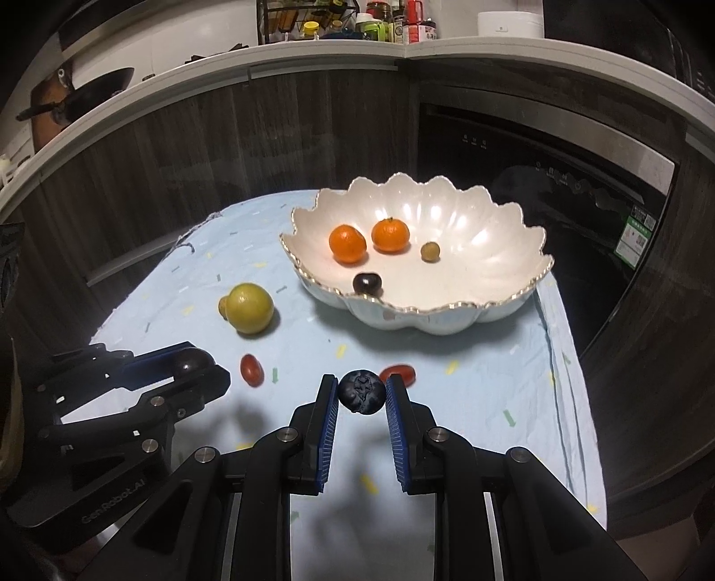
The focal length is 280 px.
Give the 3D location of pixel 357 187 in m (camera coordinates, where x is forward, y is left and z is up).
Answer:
(0.362, 0.002, 0.170)

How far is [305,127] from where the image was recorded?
522mm

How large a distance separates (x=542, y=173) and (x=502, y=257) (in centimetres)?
21.8

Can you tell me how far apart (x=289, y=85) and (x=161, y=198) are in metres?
0.380

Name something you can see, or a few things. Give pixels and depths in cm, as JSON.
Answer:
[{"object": "blueberry", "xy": [362, 391], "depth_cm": 11.3}]

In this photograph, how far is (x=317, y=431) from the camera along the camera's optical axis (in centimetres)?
8.0

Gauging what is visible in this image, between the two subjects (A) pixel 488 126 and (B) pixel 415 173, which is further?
(B) pixel 415 173

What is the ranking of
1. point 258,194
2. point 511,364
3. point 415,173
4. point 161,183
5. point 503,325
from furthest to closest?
point 415,173, point 258,194, point 161,183, point 503,325, point 511,364

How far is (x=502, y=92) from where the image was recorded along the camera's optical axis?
326 millimetres

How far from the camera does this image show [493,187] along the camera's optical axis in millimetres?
460

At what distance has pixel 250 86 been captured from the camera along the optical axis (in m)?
0.403

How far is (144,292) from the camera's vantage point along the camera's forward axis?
0.304 metres

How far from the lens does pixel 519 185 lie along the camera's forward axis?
0.400m

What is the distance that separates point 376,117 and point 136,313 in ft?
2.151

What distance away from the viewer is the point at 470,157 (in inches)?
18.85

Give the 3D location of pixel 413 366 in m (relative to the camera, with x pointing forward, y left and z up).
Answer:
(0.220, -0.044, -0.047)

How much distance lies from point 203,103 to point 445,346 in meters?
0.627
